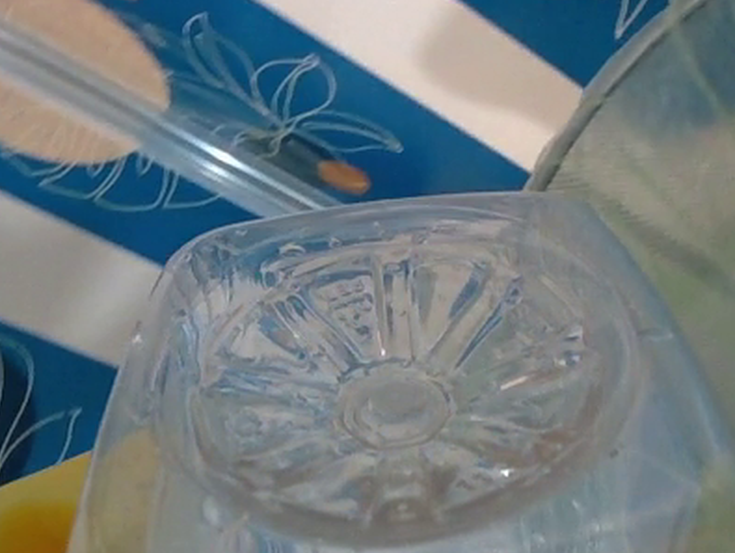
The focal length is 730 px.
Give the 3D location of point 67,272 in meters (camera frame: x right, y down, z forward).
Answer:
(-0.286, -0.005, 0.721)

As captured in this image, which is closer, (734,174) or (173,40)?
(734,174)

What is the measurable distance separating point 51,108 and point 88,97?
0.119 ft

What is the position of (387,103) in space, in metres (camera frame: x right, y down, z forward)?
(0.018, -0.146, 0.609)

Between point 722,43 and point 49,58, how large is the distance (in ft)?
2.09

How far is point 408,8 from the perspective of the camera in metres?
0.49

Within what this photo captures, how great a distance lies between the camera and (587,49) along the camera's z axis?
46.7 centimetres

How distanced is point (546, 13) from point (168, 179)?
0.46 meters

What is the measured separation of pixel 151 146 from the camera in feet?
2.52

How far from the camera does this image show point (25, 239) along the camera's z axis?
708mm

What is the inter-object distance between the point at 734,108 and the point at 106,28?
543mm

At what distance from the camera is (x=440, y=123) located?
0.61 metres

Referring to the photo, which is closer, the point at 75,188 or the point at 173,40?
the point at 173,40

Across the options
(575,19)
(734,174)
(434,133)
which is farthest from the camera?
(434,133)

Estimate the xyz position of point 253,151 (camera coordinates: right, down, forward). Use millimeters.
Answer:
(-120, -134, 780)

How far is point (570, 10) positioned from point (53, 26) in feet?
1.62

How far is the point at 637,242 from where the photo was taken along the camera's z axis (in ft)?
1.20

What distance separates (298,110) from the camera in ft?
2.20

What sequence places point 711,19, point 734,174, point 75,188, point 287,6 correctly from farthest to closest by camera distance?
1. point 75,188
2. point 287,6
3. point 734,174
4. point 711,19

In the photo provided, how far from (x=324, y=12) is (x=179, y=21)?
0.488ft

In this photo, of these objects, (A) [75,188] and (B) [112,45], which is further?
(A) [75,188]

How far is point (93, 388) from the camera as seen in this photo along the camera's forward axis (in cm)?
71.9

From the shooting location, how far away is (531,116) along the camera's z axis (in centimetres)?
55.6
